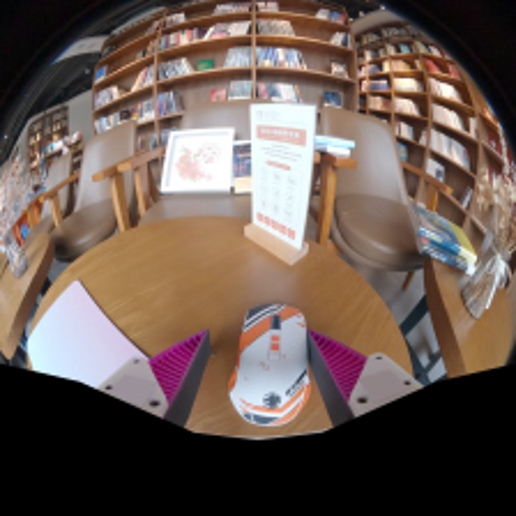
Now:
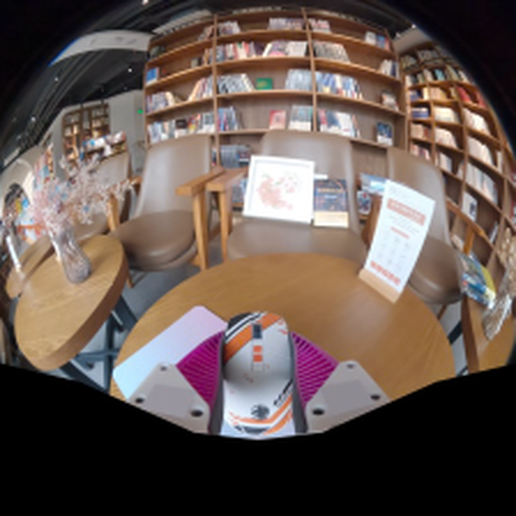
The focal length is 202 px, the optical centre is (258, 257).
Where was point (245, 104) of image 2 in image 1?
[186, 88]
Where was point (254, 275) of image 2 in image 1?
[128, 245]
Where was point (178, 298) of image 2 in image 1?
[67, 276]
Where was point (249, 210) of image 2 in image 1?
[168, 186]
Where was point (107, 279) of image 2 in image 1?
[34, 269]
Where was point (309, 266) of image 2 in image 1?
[188, 228]
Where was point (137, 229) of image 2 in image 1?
[72, 222]
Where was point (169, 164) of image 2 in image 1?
[101, 155]
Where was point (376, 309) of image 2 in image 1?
[258, 273]
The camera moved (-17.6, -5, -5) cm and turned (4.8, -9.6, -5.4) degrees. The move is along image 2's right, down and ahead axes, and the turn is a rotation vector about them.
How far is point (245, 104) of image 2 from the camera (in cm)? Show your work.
Match in image 1: (186, 88)
Lens distortion: too large to triangulate
Estimated depth ≈ 154.3 cm
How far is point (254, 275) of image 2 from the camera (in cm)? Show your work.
Match in image 1: (128, 245)
Lens distortion: too large to triangulate
Estimated depth ≈ 40.7 cm
